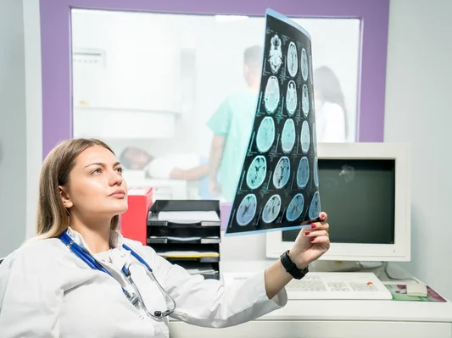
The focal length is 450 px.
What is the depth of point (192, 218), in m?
1.702
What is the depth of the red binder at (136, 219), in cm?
163.1
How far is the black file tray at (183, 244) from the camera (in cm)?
166.9
